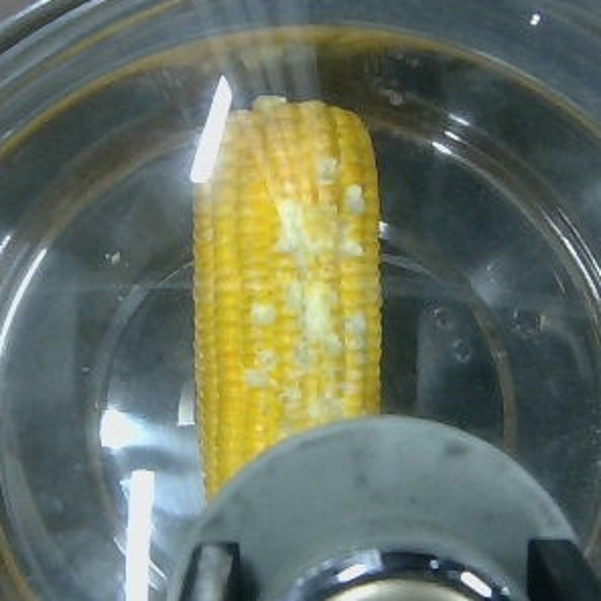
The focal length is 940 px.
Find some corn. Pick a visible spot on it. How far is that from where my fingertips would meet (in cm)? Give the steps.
Where the fingertips would meet: pixel (382, 592), depth: about 16.0 cm
Corn: pixel (289, 210), depth: about 24.0 cm
Forward = object depth - fingertip depth = 24.0 - 16.0 = 8.0 cm
Right of the fingertips: about -1.8 cm
Down from the fingertips: about -6.8 cm
Distance = sqrt(forward^2 + right^2 + down^2) = sqrt(8.0^2 + (-1.8)^2 + (-6.8)^2) = 10.7 cm
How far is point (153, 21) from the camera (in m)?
0.20
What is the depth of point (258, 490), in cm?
15.9
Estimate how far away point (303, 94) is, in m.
0.24
